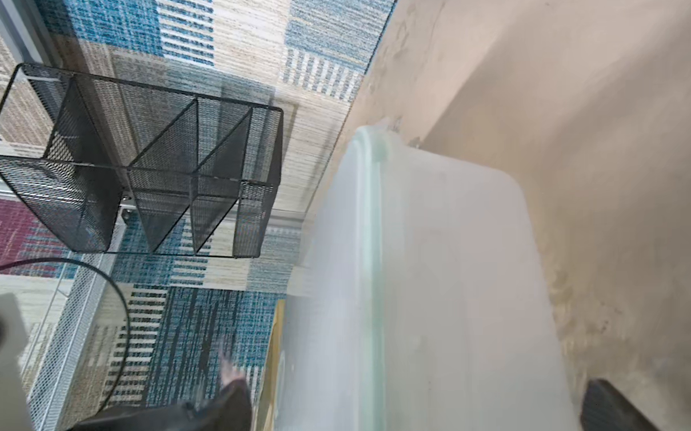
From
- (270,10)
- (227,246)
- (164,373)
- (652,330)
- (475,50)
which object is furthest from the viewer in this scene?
(227,246)

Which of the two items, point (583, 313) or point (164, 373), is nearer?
point (583, 313)

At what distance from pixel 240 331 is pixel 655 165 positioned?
88.4cm

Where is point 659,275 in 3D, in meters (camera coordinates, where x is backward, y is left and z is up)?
(-0.094, -0.087, -0.016)

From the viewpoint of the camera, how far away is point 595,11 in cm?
12.3

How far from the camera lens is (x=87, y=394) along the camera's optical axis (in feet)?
2.637

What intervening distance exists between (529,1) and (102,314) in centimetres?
90.8

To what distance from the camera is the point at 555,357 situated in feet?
0.411

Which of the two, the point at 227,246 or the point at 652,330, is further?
the point at 227,246

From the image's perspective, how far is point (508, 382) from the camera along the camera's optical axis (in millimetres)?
116

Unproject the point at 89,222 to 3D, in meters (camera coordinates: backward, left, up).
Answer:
(-0.683, 0.383, -0.006)

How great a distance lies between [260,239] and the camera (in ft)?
2.517

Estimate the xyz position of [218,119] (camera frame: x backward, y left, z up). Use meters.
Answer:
(-0.637, 0.191, 0.141)

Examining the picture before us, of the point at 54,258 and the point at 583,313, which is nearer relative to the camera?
the point at 583,313

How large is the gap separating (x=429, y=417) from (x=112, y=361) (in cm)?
86.9

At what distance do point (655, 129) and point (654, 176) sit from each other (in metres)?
0.013

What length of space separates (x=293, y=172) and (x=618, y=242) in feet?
2.344

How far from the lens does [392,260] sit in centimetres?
12.0

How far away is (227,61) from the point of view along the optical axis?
0.555 m

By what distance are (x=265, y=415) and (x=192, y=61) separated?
43.4cm

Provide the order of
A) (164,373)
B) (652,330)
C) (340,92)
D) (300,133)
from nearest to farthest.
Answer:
(652,330) → (340,92) → (300,133) → (164,373)

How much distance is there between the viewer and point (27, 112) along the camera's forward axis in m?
0.679

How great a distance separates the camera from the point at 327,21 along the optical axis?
1.552 feet
